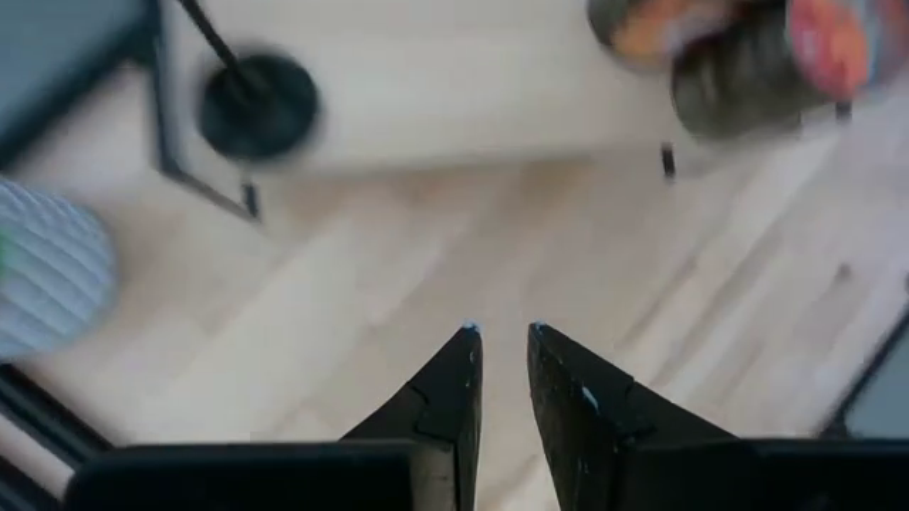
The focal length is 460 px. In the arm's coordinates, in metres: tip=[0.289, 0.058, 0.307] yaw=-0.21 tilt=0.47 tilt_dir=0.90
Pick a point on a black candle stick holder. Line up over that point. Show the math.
Black candle stick holder: pixel (259, 104)
Spot straight below the gripper: (395, 304)
Error right in the picture: about -0.088 m
Error up in the picture: about 0.115 m
Picture right, in the arm's axes = (cos(yaw), sin(yaw)) = (cos(-0.21), sin(-0.21)) = (0.978, -0.208)
Picture up, in the arm's axes = (-sin(yaw), cos(yaw)) = (0.208, 0.978)
Move = error right * picture right + error up * picture up = -0.088 * (0.978, -0.208) + 0.115 * (0.208, 0.978) = (-0.062, 0.131) m
Goal = tip + move = (0.289, 0.058) + (-0.062, 0.131) = (0.227, 0.189) m
Length of the move = sqrt((-0.062)^2 + 0.131^2) = 0.145 m
Lined up before moving (within 0.02 m)? 0.145 >= 0.02, so no
